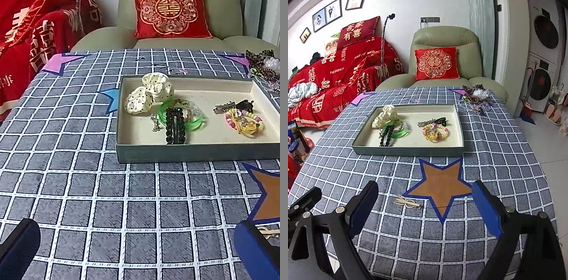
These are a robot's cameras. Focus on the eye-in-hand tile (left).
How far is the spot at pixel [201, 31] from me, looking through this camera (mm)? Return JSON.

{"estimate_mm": 1121}

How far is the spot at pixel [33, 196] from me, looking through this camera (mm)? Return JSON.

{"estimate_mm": 280}

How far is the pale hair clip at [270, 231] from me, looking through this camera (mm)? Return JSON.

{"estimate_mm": 229}

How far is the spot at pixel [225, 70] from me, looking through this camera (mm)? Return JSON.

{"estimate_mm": 572}

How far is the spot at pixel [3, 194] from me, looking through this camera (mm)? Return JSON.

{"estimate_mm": 281}

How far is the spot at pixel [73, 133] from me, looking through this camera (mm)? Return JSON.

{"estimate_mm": 378}

